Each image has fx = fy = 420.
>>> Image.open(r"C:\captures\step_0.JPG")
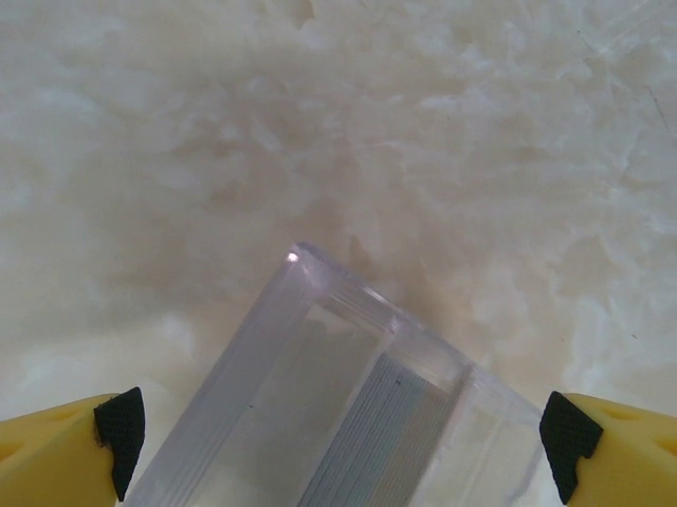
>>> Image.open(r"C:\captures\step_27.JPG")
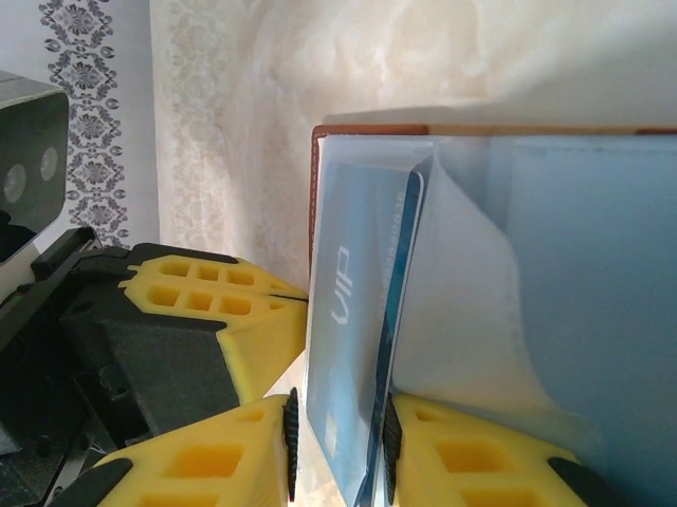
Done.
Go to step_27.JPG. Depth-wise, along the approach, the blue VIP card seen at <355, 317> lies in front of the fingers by 2 cm.
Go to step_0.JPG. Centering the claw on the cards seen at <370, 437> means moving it 1 cm right and 6 cm down.
